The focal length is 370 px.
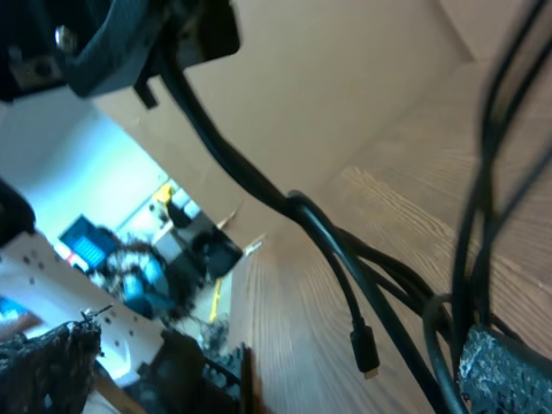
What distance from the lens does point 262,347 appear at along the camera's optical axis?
0.610 metres

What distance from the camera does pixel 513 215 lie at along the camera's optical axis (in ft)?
1.414

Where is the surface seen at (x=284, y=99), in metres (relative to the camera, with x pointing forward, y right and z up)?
(0.929, 0.022, 0.267)

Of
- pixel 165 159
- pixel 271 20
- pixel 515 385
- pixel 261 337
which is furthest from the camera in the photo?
pixel 165 159

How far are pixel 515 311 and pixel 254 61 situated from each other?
76.5 centimetres

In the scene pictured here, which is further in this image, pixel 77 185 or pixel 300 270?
pixel 77 185

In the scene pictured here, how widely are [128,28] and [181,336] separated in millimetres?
431

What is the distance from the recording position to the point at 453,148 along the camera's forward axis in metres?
0.650

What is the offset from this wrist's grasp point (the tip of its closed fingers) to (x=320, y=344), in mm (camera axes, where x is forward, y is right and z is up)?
(415, 59, -154)

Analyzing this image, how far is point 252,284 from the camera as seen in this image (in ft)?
2.759

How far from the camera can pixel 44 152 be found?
3.438 m

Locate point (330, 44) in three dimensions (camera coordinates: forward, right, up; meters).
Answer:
(0.902, 0.133, 0.396)

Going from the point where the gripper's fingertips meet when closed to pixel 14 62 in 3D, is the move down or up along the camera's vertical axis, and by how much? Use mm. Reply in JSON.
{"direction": "up", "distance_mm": 86}

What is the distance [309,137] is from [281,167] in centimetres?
10.7

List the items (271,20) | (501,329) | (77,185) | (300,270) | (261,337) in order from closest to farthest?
(501,329)
(261,337)
(300,270)
(271,20)
(77,185)

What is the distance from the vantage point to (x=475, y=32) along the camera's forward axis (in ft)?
2.597

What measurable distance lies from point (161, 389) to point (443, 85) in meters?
0.903

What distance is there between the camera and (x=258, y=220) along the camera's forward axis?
100.6 cm

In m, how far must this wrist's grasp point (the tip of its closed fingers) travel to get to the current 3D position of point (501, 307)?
0.341

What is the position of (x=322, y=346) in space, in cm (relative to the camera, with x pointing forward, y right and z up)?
(50.2, 6.3, -18.8)

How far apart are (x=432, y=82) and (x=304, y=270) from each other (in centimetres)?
61.2

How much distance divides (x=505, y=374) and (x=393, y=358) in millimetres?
360

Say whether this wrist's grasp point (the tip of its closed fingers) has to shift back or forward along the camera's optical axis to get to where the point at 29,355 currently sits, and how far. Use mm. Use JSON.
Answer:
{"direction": "back", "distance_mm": 22}

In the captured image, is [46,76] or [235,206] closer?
[46,76]

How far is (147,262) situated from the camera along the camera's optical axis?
350.9cm

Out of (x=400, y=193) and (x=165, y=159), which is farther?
(x=165, y=159)

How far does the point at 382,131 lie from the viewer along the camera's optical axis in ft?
3.195
